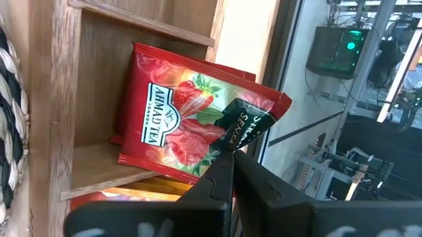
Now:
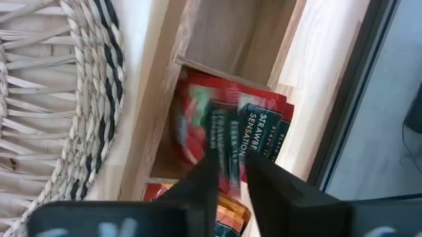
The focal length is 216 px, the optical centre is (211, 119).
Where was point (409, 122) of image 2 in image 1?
[309, 65]
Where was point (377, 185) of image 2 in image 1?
[290, 121]
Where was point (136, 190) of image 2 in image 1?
[53, 214]
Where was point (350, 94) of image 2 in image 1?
[282, 42]
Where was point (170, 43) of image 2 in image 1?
out of view
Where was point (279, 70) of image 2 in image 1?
[222, 15]
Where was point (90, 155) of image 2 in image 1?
out of view
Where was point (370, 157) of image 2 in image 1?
hidden
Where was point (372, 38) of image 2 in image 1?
out of view
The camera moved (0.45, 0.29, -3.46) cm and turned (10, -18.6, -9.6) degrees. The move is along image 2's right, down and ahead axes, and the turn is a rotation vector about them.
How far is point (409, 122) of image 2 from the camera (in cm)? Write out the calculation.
Match in image 1: (309, 65)
Lens distortion: small
With the camera's turn undone = (309, 65) rotated by (-10, 18.6, 9.6) degrees = (415, 123)
Parallax in x = 415 - 409 = 6 px, too small to triangulate
Estimated depth ≈ 198.8 cm
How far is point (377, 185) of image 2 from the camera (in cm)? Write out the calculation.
Match in image 1: (290, 121)
Lens distortion: small
With the camera's turn undone = (290, 121) rotated by (-10, 18.6, 9.6) degrees = (382, 187)
Parallax in x = 382 - 377 = 5 px, too small to triangulate
Estimated depth ≈ 213.1 cm
